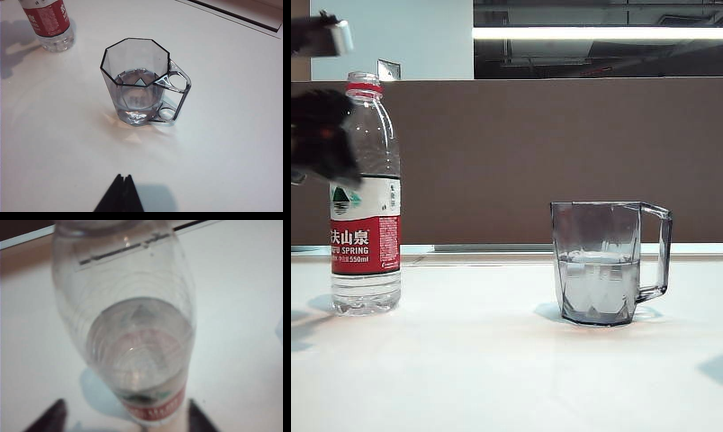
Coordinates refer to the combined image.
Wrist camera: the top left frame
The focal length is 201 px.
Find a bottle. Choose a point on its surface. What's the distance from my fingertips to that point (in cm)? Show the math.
Where the fingertips would meet: at (125, 183), depth ~ 9.6 cm
Bottle: at (49, 22), depth ~ 32.7 cm
Ahead = object depth - fingertip depth = 32.7 - 9.6 = 23.1 cm
Right of the fingertips ~ -14.4 cm
Down from the fingertips ~ -17.1 cm
Straight-line distance = sqrt(ahead**2 + right**2 + down**2) = sqrt(23.1**2 + (-14.4)**2 + (-17.1)**2) = 32.1 cm
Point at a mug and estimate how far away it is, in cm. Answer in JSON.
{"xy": [137, 79], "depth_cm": 27.3}
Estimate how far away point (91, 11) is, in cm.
45.4
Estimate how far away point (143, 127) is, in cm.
29.2
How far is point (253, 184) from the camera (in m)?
0.250
